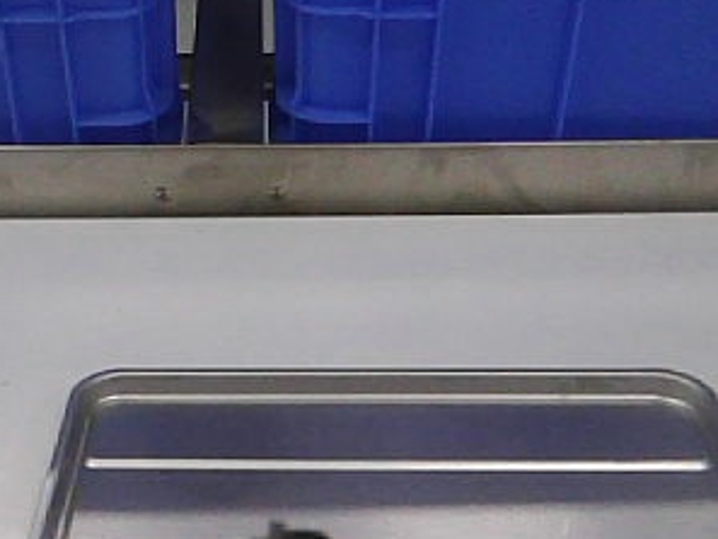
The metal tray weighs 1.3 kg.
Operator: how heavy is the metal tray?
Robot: 1.3 kg
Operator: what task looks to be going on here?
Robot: unclear, maybe something with the metal tray
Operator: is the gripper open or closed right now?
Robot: can't tell, the jaws aren't clearly visible
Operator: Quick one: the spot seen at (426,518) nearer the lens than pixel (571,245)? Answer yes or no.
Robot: Yes.
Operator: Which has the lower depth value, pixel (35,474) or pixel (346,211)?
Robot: Pixel (35,474), by the look of it.
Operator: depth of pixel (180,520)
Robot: Roughly 387 millimetres.
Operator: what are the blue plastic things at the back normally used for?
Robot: storing or carrying items
